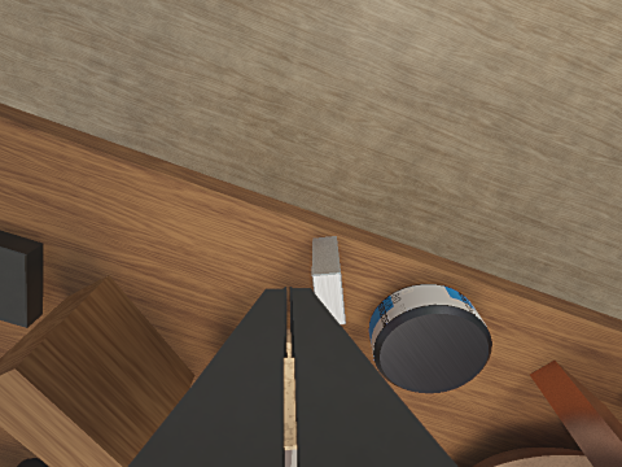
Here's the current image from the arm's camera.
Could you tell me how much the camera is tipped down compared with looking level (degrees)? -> 65 degrees
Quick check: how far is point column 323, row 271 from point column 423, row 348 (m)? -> 0.10 metres
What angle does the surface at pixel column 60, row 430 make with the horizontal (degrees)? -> 0 degrees
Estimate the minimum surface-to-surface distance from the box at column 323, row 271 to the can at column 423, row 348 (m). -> 0.04 metres
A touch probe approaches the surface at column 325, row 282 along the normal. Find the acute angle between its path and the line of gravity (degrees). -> 1 degree
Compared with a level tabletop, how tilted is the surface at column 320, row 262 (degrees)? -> 90 degrees
